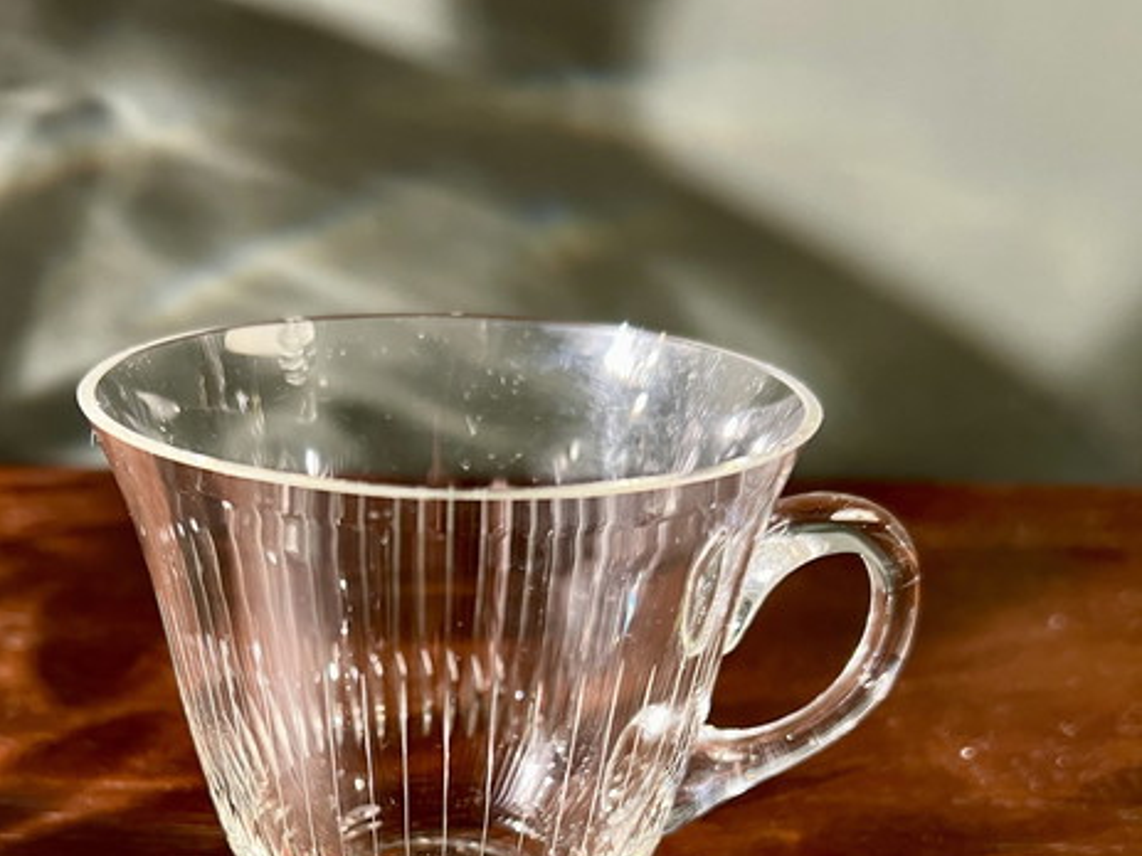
**Question:** How long is the cup rim at <440, 487>, as best you can tell?
**Answer:** Around 0.083 m, longest side.

**Question:** How much distance lies between the cup handle at <862, 667> and the glass cup at <472, 620>, point to point?
**Answer:** It's about 0.055 m.

**Question:** Please estimate the real-world length of the cup handle at <862, 667>, taking its longest visible dimension.
**Answer:** Approximately 0.047 m.

